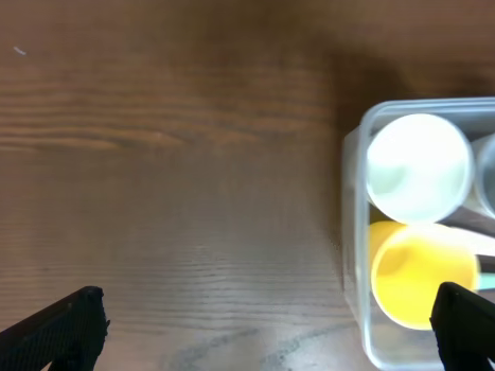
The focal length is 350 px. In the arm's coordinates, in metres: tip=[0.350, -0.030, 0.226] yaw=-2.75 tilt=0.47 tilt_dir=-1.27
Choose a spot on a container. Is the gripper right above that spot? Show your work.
Container: at (400, 348)
Where the gripper would land: (250, 219)
Error right in the picture ≈ 0.110 m
Error up in the picture ≈ -0.087 m
Picture right, in the arm's axes = (cos(yaw), sin(yaw)) = (cos(-2.75), sin(-2.75)) = (-0.924, -0.382)
Picture up, in the arm's axes = (-sin(yaw), cos(yaw)) = (0.382, -0.924)
Move = error right × picture right + error up × picture up = 0.110 × (-0.924, -0.382) + (-0.087) × (0.382, -0.924) = (-0.135, 0.038) m
New position = tip + move = (0.350, -0.030) + (-0.135, 0.038) = (0.215, 0.008) m
Length of the move = √((-0.135)² + 0.038²) = 0.140 m
Lined up (within 0.02 m)? 0.140 ≥ 0.02, so no
